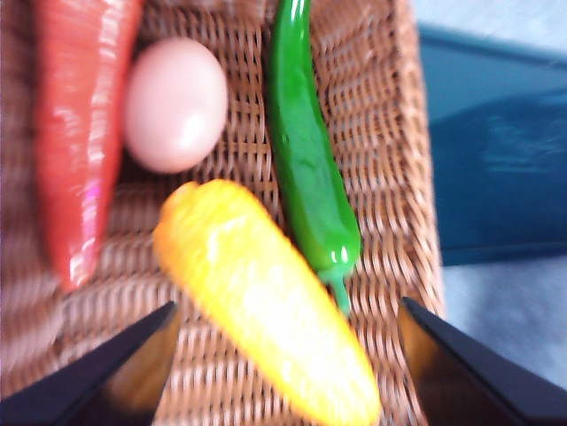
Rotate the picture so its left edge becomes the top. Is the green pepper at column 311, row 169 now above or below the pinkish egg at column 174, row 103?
Below

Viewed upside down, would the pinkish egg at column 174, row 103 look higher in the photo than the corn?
No

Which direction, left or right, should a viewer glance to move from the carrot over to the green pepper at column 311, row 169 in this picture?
Right

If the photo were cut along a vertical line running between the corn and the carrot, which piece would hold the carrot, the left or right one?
Left

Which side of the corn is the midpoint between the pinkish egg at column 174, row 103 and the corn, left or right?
Left

